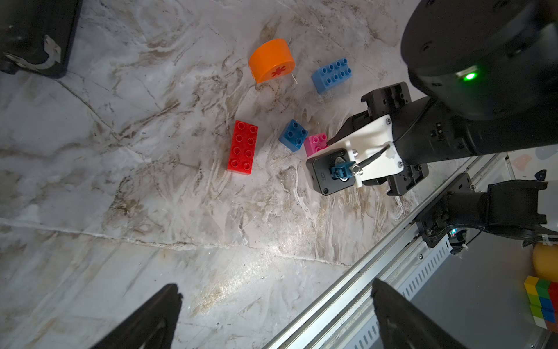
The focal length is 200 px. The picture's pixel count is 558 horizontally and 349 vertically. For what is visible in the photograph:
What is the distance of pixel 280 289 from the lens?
0.287 m

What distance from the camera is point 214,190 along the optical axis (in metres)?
0.263

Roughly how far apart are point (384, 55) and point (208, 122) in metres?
0.376

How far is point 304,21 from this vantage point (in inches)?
13.13

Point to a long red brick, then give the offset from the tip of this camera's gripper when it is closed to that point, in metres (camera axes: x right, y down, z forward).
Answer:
(242, 147), offset (-0.045, -0.092, 0.166)

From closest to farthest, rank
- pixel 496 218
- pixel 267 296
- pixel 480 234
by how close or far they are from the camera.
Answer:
pixel 267 296
pixel 496 218
pixel 480 234

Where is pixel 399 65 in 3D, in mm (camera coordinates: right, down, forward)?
(261, -229, 412)

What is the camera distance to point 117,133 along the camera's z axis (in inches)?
9.00

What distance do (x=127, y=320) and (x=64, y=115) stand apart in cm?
25.5

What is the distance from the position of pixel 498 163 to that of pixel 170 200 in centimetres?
79.5

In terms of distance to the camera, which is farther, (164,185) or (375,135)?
(164,185)

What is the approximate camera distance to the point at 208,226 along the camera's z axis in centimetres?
25.8

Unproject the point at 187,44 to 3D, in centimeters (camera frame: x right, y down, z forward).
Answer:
(-11.9, -17.2, 26.3)

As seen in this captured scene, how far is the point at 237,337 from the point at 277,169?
223mm

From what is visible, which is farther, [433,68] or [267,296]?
[267,296]

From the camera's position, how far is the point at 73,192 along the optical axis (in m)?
0.211

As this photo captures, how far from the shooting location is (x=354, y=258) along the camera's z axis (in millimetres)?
340

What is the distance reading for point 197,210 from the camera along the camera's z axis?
254mm
